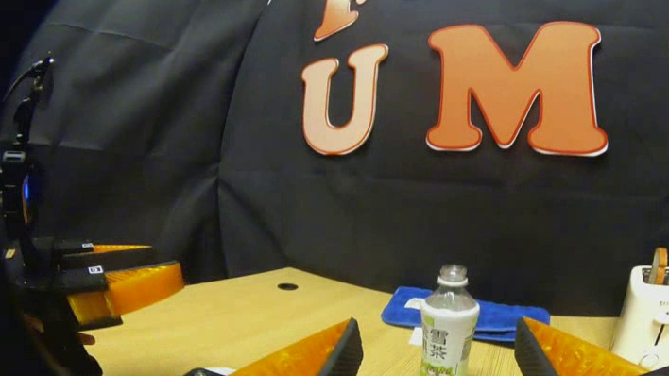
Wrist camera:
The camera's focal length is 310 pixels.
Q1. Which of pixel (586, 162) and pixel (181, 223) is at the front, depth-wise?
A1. Pixel (586, 162)

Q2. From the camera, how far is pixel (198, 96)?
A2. About 0.928 m

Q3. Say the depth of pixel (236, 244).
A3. About 0.961 m

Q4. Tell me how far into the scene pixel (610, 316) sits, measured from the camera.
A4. About 0.325 m

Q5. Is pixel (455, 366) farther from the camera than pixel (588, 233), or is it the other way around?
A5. Pixel (588, 233)

